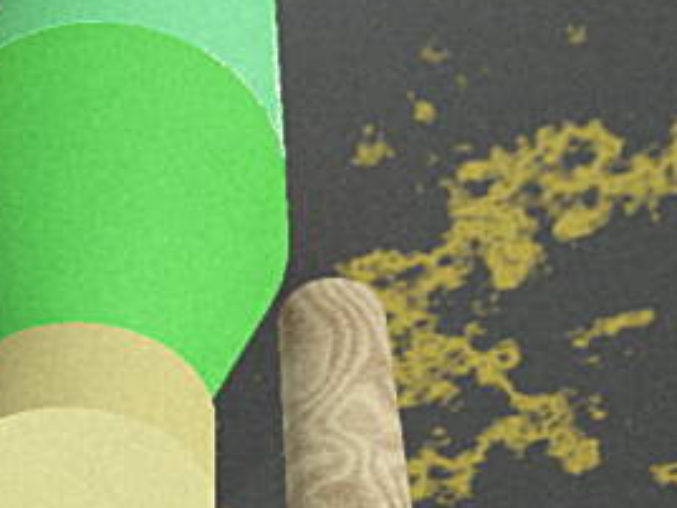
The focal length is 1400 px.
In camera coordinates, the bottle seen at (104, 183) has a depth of 0.161 meters.
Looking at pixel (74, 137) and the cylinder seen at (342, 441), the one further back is the cylinder seen at (342, 441).
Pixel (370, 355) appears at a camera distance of 0.305 meters.
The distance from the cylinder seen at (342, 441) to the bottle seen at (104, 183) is 0.132 meters.
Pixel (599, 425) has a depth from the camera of 0.359 meters.
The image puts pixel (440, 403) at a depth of 0.350 meters.
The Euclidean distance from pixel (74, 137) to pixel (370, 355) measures 0.150 meters.
